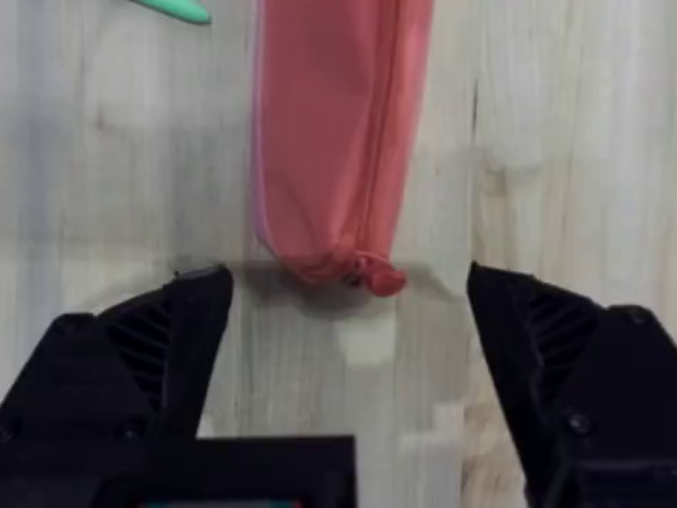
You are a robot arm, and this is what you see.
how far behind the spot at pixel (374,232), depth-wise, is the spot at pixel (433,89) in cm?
7.4 cm
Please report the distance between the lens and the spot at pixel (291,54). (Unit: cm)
23.0 cm
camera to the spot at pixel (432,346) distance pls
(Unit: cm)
31.4 cm
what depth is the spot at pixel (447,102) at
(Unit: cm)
30.5 cm
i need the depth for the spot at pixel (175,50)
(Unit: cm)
27.8 cm
